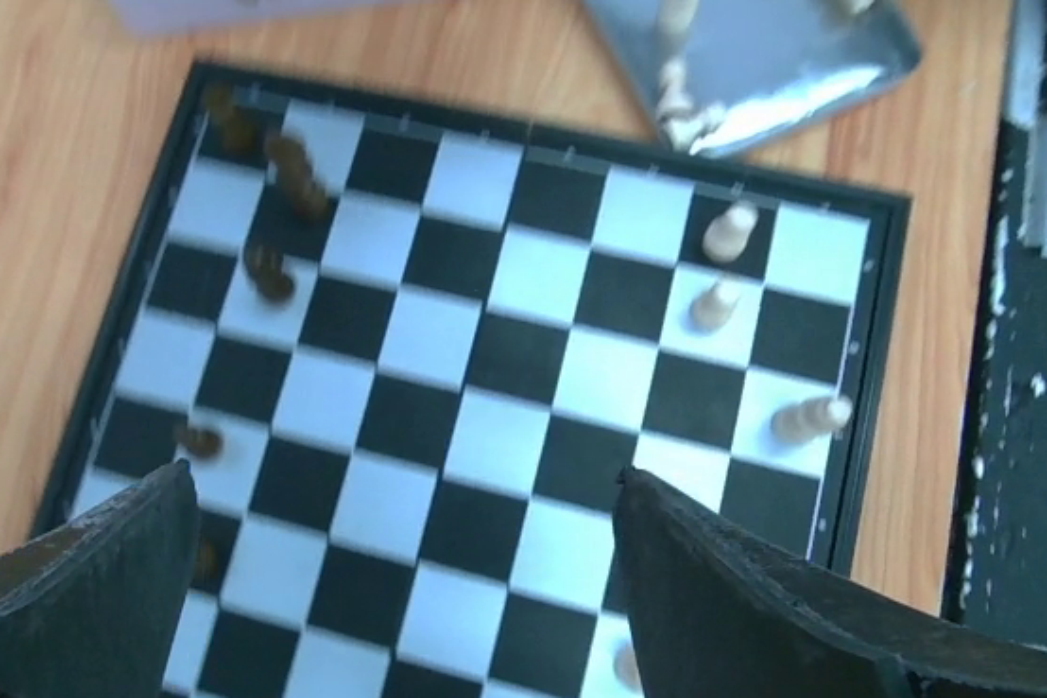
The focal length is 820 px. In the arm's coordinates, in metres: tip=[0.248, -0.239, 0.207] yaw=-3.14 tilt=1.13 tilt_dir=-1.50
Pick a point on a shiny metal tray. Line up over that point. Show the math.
Shiny metal tray: pixel (785, 59)
Where the gripper would land: (467, 538)
Gap right in the image ≈ 0.144 m
Gap up in the image ≈ 0.215 m
Image right, in the arm's axes = (cos(yaw), sin(yaw)) = (cos(-3.14), sin(-3.14)) = (-1.000, -0.002)
Image up, in the arm's axes = (-sin(yaw), cos(yaw)) = (0.002, -1.000)
Move = gap right × image right + gap up × image up = 0.144 × (-1.000, -0.002) + 0.215 × (0.002, -1.000) = (-0.144, -0.215) m
Goal = tip + move = (0.248, -0.239) + (-0.144, -0.215) = (0.104, -0.454) m
Length of the move = √((-0.144)² + (-0.215)²) = 0.259 m
Lined up already (within 0.02 m)? 0.259 ≥ 0.02, so no
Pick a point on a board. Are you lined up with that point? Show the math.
Board: pixel (473, 367)
Where the gripper would land: (467, 538)
Gap right in the image ≈ 0.003 m
Gap up in the image ≈ 0.068 m
Image right, in the arm's axes = (cos(yaw), sin(yaw)) = (cos(-3.14), sin(-3.14)) = (-1.000, -0.002)
Image up, in the arm's axes = (-sin(yaw), cos(yaw)) = (0.002, -1.000)
Move = gap right × image right + gap up × image up = 0.003 × (-1.000, -0.002) + 0.068 × (0.002, -1.000) = (-0.003, -0.068) m
Goal = tip + move = (0.248, -0.239) + (-0.003, -0.068) = (0.245, -0.307) m
Length of the move = √((-0.003)² + (-0.068)²) = 0.068 m
Lined up (within 0.02 m)? 0.068 ≥ 0.02, so no
